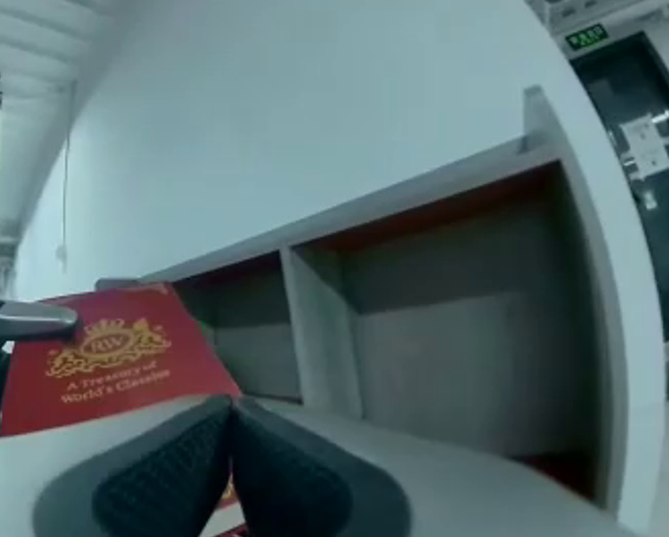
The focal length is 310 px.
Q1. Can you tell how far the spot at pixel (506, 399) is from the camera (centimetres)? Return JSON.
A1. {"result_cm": 31.8}

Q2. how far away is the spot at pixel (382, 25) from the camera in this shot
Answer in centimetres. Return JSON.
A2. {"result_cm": 38.5}

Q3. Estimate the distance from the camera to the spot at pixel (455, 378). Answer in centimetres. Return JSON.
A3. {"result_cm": 34.4}

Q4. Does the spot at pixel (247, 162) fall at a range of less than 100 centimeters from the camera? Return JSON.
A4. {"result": true}

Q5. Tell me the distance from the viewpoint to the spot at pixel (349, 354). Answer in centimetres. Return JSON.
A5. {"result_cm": 37.9}

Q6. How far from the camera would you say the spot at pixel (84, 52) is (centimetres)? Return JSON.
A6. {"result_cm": 115.0}

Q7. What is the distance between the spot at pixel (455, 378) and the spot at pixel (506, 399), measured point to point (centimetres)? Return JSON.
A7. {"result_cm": 5.8}

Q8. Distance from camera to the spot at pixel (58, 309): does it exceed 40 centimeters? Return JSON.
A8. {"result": false}

